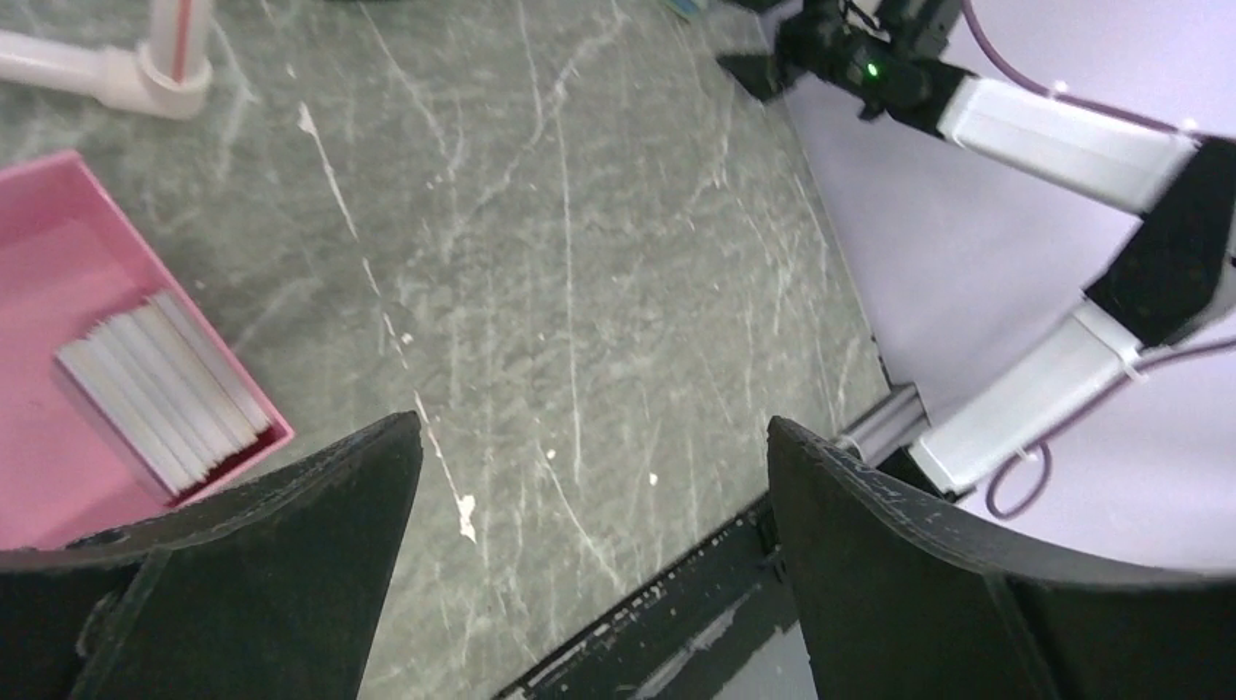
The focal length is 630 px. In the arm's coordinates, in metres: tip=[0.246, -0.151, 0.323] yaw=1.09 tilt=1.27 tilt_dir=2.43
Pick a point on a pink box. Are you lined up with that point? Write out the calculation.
Pink box: pixel (83, 270)
Spot straight below the gripper: (301, 500)
Gap right in the image ≈ -0.130 m
Gap up in the image ≈ 0.114 m
Image right, in the arm's axes = (cos(yaw), sin(yaw)) = (cos(1.09), sin(1.09)) = (0.462, 0.887)
Image up, in the arm's axes = (-sin(yaw), cos(yaw)) = (-0.887, 0.462)
Move = gap right × image right + gap up × image up = -0.130 × (0.462, 0.887) + 0.114 × (-0.887, 0.462) = (-0.161, -0.063) m
Target = tip + move = (0.246, -0.151) + (-0.161, -0.063) = (0.085, -0.214) m
Distance to move = √((-0.161)² + (-0.063)²) = 0.173 m
Lined up (within 0.02 m)? 0.173 ≥ 0.02, so no
